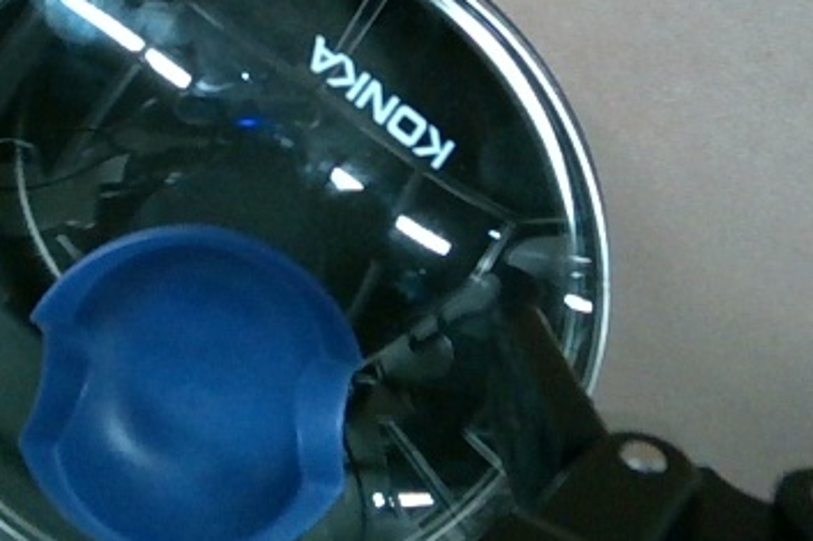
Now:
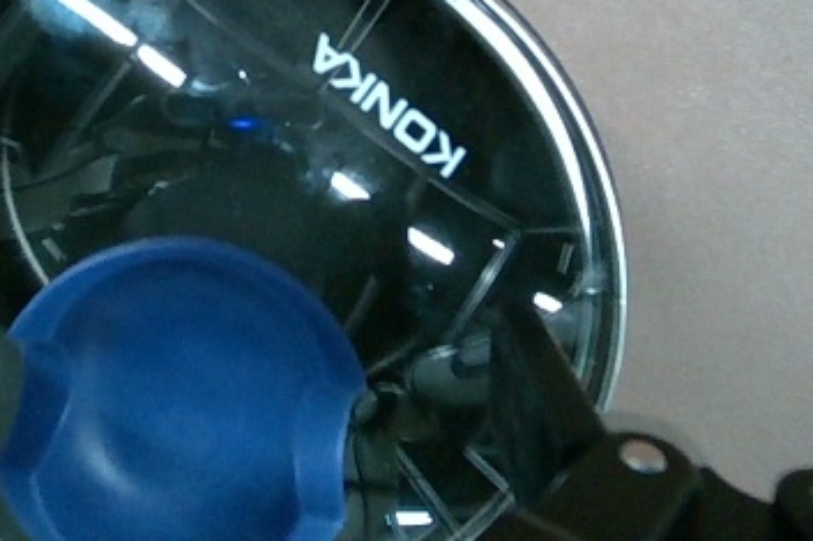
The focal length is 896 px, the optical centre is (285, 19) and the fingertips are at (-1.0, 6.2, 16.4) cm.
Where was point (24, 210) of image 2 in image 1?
[38, 208]
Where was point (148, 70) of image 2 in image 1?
[155, 72]
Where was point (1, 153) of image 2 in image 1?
[15, 154]
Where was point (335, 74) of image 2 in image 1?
[331, 74]
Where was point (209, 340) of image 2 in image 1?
[217, 323]
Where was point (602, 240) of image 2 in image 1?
[585, 229]
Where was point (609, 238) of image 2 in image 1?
[592, 227]
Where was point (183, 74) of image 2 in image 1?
[188, 76]
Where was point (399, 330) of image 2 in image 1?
[395, 313]
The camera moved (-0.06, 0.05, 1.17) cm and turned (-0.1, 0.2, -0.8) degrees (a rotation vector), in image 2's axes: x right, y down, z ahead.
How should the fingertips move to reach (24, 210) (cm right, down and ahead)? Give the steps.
In image 1: (38, 208)
Lens distortion: small, but the point shifts too little to triangulate reliably
Estimated depth ≈ 20.3 cm
Right of the camera = (x - centre x) * depth / focal length = (24 - 285) * 20.3 / 896 = -5.9 cm
Down from the camera = (y - centre y) * depth / focal length = (210 - 19) * 20.3 / 896 = 4.3 cm
Offset = (right, down, depth) - fingertips = (-5.9, 4.3, 20.3) - (-1.0, 6.2, 16.4) = (-4.9, -1.9, 3.9) cm
Is that point where the fingertips would close? no
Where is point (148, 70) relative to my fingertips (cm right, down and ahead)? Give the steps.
In image 1: (155, 72)
Lens distortion: small
Corrected for the turn = (155, 72) rotated by (0.1, -0.2, 0.8) degrees = (151, 69)
Disparity in x = 151 - 148 = 3 px, too small to triangulate
Estimated depth ≈ 19.5 cm
Right of the camera = (x - centre x) * depth / focal length = (148 - 285) * 19.5 / 896 = -3.0 cm
Down from the camera = (y - centre y) * depth / focal length = (70 - 19) * 19.5 / 896 = 1.1 cm
Offset = (right, down, depth) - fingertips = (-3.0, 1.1, 19.5) - (-1.0, 6.2, 16.4) = (-2.0, -5.1, 3.1) cm
Is that point where the fingertips would close? no
